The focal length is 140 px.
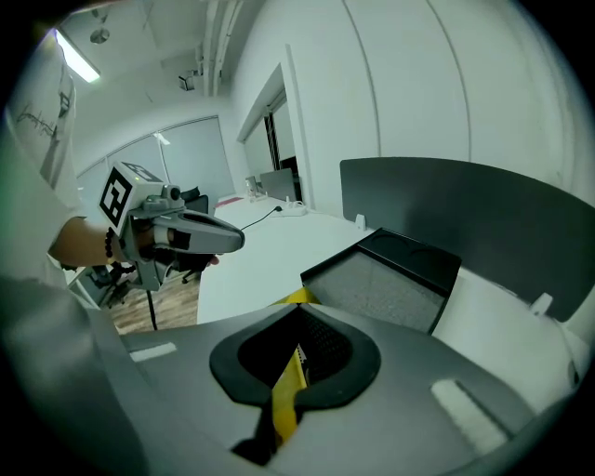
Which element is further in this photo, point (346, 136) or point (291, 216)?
point (291, 216)

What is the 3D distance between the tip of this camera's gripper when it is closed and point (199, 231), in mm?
116

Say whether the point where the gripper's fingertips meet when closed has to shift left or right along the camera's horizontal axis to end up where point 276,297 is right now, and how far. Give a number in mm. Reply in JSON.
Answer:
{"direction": "left", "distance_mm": 42}

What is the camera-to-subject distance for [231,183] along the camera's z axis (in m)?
2.604

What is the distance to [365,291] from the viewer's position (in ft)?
0.675

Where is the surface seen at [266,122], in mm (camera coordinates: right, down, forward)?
(-381, -1329, 1382)

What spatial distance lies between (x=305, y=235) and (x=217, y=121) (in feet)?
10.267

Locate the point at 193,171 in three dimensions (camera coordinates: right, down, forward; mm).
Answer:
(-1992, -1197, 2176)

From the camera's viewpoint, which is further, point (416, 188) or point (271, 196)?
point (271, 196)

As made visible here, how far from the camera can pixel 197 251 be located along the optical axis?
0.137m

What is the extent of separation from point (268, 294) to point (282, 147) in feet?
5.052

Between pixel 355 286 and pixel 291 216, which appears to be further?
pixel 291 216

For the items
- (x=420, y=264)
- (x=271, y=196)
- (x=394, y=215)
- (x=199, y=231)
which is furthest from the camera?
(x=271, y=196)

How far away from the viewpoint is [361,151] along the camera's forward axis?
501 millimetres

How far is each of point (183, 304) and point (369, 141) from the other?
206.1 centimetres

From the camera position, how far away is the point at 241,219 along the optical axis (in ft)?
2.900

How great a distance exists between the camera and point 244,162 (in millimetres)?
2584

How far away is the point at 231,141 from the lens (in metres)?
2.321

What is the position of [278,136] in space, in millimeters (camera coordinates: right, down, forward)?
(-223, -1088, 1362)

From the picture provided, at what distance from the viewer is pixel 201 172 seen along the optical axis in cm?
225.5

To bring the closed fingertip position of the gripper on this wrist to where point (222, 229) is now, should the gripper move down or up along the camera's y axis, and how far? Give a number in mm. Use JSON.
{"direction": "up", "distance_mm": 59}

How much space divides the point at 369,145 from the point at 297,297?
578 millimetres

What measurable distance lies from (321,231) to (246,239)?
0.321 meters

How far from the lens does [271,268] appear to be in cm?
39.2

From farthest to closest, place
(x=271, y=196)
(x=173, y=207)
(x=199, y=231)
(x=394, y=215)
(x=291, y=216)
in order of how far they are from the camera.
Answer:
1. (x=271, y=196)
2. (x=291, y=216)
3. (x=394, y=215)
4. (x=173, y=207)
5. (x=199, y=231)

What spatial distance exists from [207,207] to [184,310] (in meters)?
1.303

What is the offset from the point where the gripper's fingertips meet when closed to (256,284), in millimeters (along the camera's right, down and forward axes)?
(-102, 77, 234)
